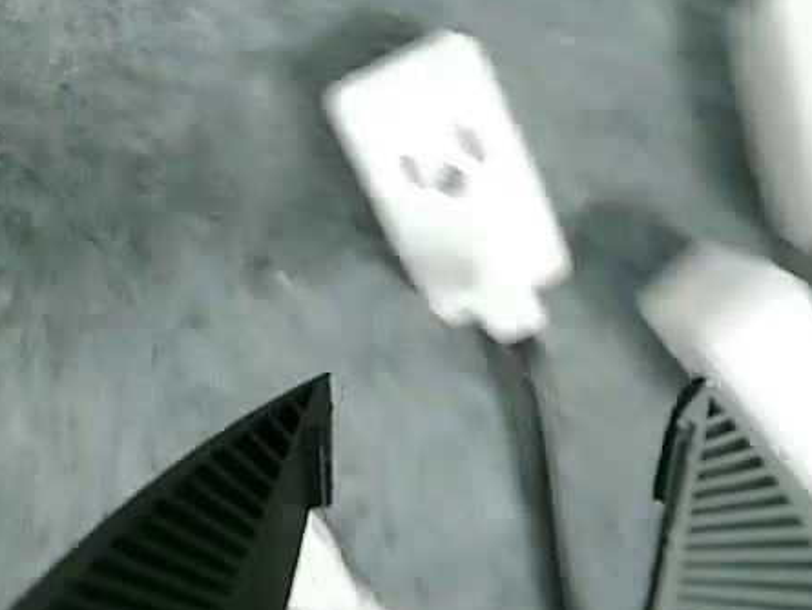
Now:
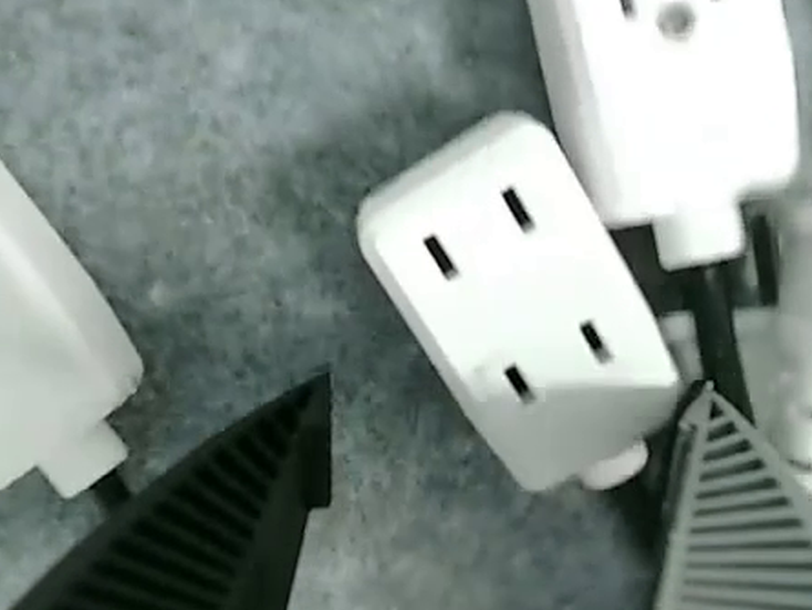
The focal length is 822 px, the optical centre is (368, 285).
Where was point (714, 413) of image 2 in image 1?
on the gripper
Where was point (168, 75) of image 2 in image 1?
[626, 18]
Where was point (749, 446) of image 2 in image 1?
on the gripper
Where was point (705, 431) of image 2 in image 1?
on the gripper
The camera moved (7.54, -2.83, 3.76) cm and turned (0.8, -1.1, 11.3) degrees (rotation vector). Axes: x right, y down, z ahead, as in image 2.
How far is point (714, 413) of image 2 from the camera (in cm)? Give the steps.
In image 1: it moves with the camera, so can't triangulate
Depth ≈ 11.2 cm
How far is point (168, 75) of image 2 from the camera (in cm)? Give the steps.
In image 1: (626, 18)
Lens distortion: small
Without the rotation = (626, 18) rotated by (-0.8, 1.1, -11.3) degrees = (586, -18)
Shift in x = 586 − 168 = 418 px
Pixels from centre = 586 − 368 = 218 px
Depth = (focal length × move right − pixels from centre × move ahead) / shift = (822 × 7.54 − 218 × 3.76) / 418 = (6197.88 − 819.68) / 418 = 5378.2 / 418 = 12.9 cm
